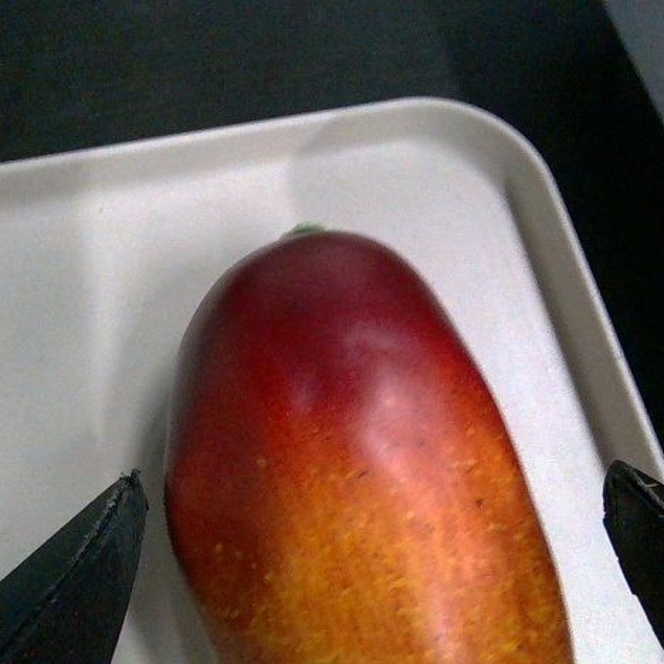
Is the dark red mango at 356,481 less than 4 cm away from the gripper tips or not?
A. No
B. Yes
B. Yes
